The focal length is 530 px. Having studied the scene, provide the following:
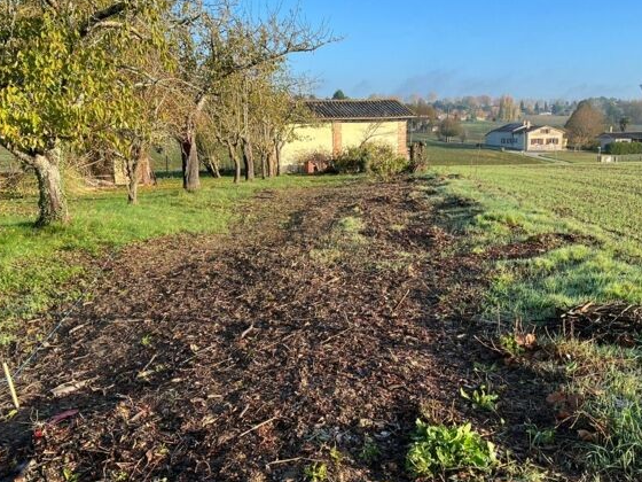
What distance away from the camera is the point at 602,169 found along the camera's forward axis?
3721 centimetres

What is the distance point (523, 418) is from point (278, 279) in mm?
4066

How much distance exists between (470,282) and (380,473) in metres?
3.76

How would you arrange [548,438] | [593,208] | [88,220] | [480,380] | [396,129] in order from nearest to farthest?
[548,438], [480,380], [88,220], [593,208], [396,129]

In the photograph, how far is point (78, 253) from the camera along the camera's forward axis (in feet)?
28.9

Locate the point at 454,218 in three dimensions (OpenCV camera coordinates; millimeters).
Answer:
(2748, -447, 11028)

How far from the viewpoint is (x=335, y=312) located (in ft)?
16.9

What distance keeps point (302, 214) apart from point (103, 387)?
1010 centimetres

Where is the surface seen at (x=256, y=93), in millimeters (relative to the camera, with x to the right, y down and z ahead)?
(-2835, -6357, 23002)

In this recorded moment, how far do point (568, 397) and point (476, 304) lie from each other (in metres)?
2.10

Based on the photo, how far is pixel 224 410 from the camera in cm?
334

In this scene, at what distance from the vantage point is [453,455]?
265 cm

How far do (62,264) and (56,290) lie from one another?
1.39 m

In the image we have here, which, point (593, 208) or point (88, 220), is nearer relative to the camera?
point (88, 220)

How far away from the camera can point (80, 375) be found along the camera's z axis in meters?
4.25

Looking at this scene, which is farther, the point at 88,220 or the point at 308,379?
the point at 88,220

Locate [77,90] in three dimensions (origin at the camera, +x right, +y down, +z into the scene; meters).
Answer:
(-3.98, -2.45, 8.52)

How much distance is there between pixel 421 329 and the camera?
4647mm

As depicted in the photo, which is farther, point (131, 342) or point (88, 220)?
point (88, 220)

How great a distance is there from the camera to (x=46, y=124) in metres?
8.33

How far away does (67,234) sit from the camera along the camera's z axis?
31.9ft

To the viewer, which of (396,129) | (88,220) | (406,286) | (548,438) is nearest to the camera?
(548,438)

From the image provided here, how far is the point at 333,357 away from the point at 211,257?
5.01 m
